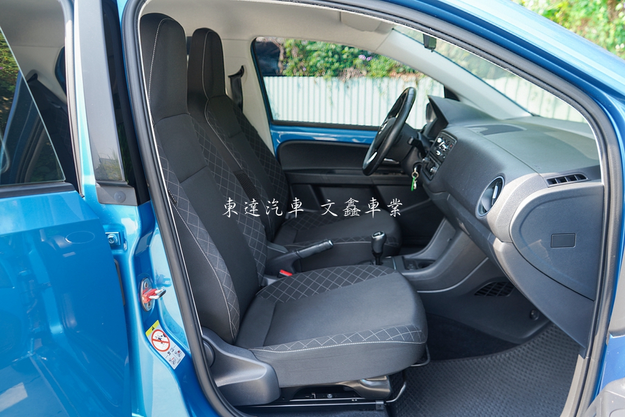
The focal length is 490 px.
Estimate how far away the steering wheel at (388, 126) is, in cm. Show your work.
Opposite edges: (413, 87), (365, 174)
Actual size ≈ 38.1 cm
Size in pixels = √((413 - 365)² + (174 - 87)²) = 99 px
Distance from the camera = focal length · actual size / size in pixels = 490 · 38.1 / 99 = 188.6 cm
